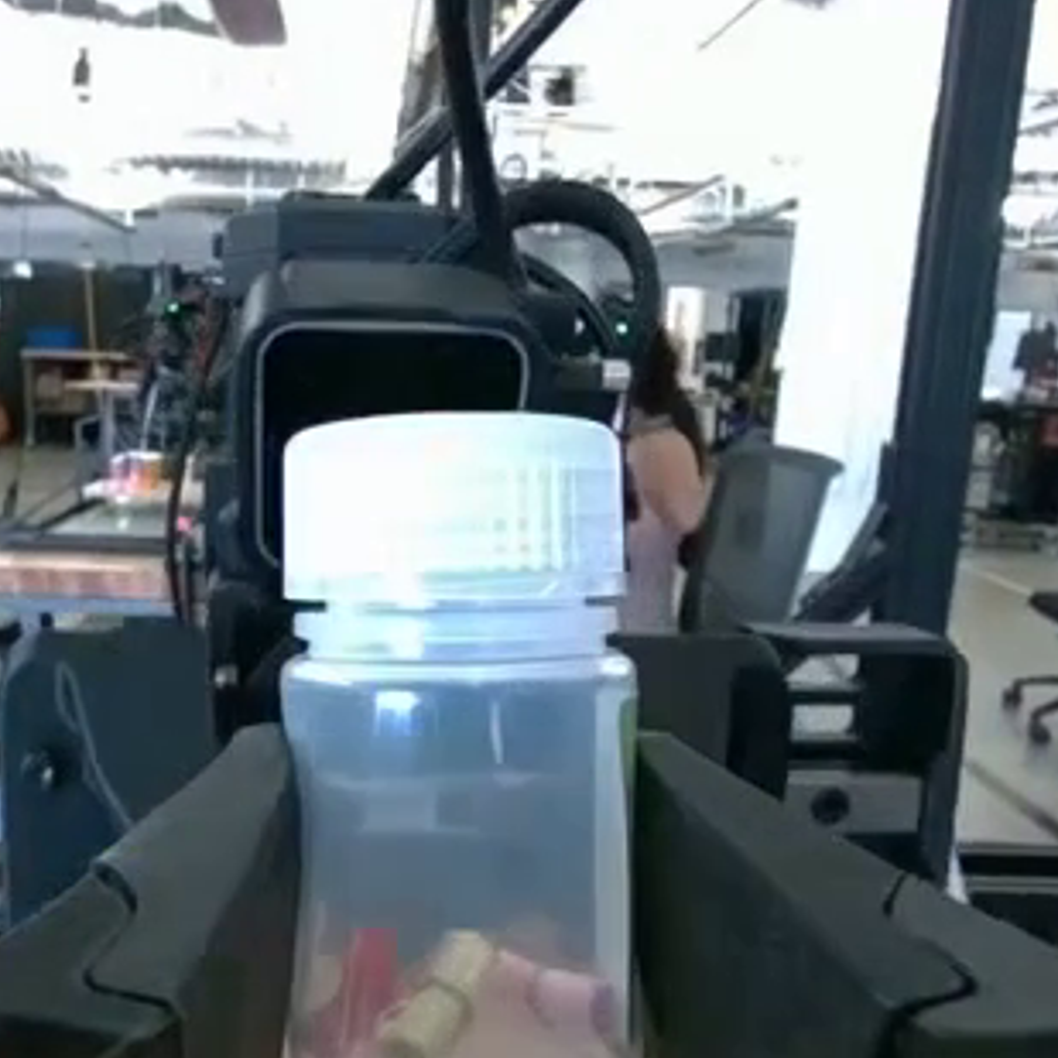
The white cap at (x=450, y=505) length in centimetres? Tell me briefly.
Answer:
Around 3.1 centimetres long.
Quick check: width of the white cap at (x=450, y=505) in centimetres? Tell me briefly.
Answer:
Best guess: 1.6 centimetres.
Compare the black corner post at (x=953, y=378) with the white cap at (x=450, y=505): which one is closer to the camera? Answer in a sentence.
Answer:
The closer one is the white cap.
